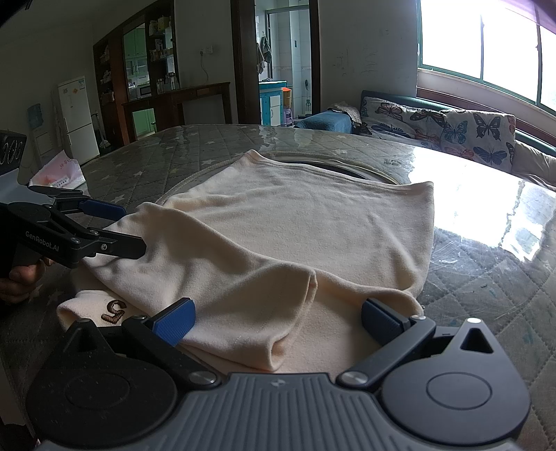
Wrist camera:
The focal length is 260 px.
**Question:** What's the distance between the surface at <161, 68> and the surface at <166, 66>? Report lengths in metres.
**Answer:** 0.08

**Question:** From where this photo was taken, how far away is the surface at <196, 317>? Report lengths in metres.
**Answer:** 0.15

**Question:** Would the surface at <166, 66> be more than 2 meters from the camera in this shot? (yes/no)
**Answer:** Yes.

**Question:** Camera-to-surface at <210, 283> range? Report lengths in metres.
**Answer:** 0.18

